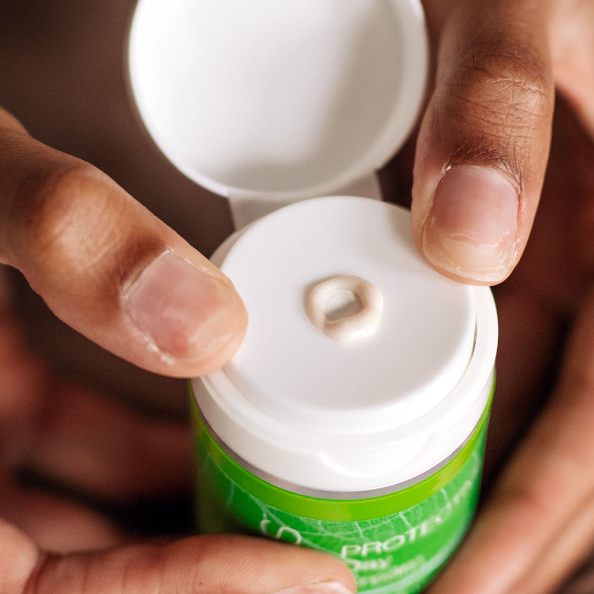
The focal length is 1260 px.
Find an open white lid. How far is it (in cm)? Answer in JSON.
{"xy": [277, 53], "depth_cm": 17.4}
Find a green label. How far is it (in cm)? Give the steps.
Location: (351, 525)
Endpoints: (197, 499), (462, 536)
Span in pixels = √((462 − 197)² + (536 − 499)²) = 268 px
Physical span ≈ 3.2 cm
Distance from the camera = focal length × physical span ÷ span in pixels = 1260 × 3.2 ÷ 268 = 15.0 cm
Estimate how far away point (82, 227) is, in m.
0.14
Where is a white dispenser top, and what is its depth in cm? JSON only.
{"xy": [302, 132], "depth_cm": 17.3}
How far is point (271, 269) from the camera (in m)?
0.15
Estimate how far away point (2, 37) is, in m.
0.26
